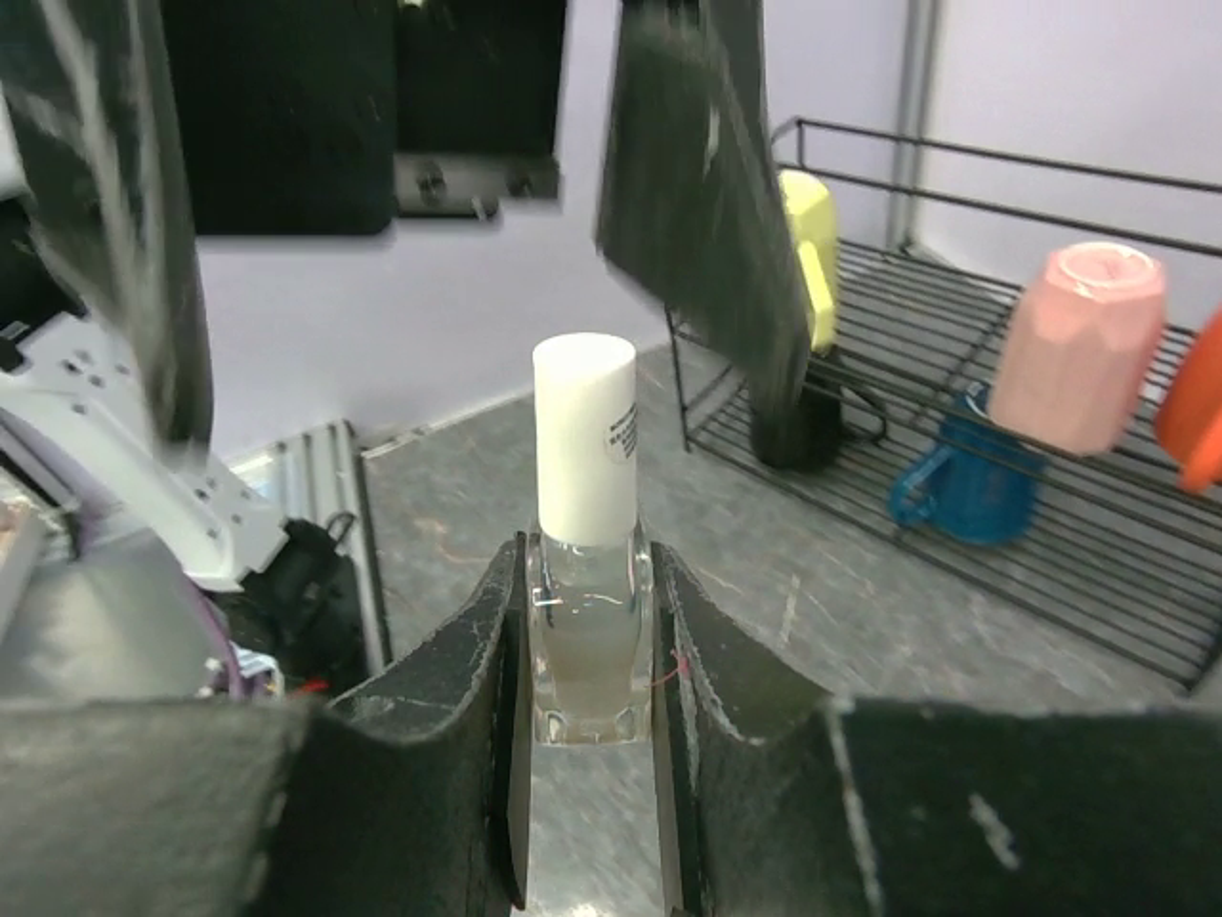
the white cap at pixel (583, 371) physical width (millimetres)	15
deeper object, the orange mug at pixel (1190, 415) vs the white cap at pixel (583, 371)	orange mug
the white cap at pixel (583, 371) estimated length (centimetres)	3
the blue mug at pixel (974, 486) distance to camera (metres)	0.55
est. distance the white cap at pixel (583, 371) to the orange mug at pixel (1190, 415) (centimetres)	46
